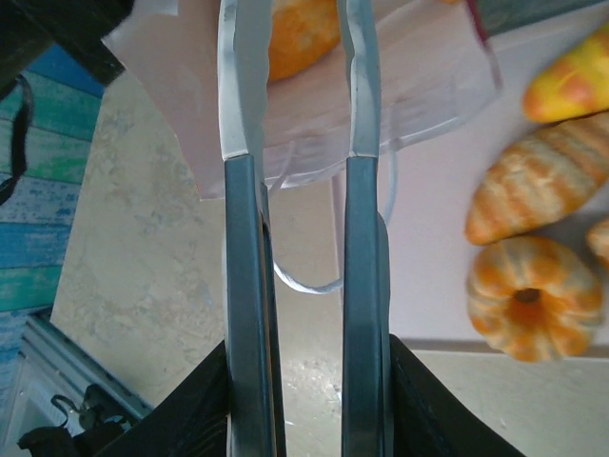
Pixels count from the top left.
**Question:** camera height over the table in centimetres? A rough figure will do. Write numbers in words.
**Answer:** Thirty-six centimetres

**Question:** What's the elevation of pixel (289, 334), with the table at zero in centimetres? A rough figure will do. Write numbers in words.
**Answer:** Zero centimetres

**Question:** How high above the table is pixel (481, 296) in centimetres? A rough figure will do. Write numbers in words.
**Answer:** Six centimetres

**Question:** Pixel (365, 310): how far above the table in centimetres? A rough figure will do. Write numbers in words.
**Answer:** Twenty-nine centimetres

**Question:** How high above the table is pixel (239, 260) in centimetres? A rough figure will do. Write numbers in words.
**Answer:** Thirty centimetres

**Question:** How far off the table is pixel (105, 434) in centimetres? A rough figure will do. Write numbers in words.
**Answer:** Four centimetres

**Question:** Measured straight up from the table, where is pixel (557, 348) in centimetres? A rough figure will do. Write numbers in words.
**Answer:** Five centimetres

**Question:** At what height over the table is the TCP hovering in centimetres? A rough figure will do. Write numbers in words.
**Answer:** Twenty-eight centimetres

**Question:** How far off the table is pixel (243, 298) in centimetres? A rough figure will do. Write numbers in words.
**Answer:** Thirty centimetres

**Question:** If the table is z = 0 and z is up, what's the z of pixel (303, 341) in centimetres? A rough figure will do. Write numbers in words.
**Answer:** Zero centimetres

